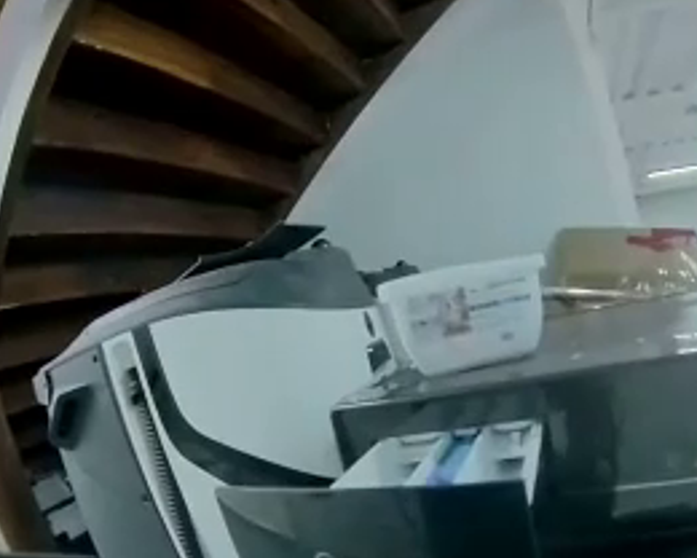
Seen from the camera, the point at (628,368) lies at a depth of 0.7 feet.
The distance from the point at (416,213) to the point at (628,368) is 5.3 feet.
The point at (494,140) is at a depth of 5.5 feet.
